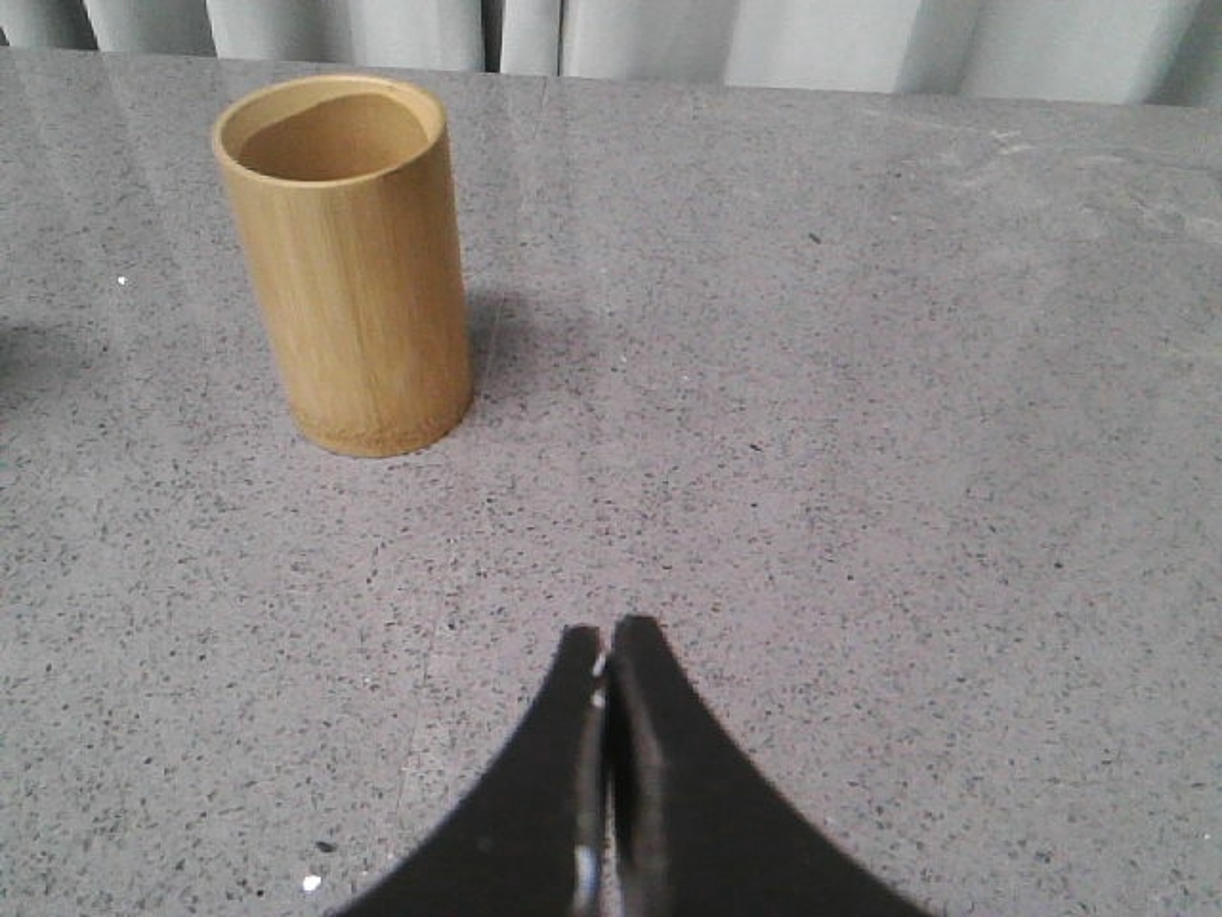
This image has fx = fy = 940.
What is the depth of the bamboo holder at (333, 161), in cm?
36.4
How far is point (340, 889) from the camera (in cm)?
27.4
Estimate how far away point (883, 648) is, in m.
0.337
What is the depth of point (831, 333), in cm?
46.6
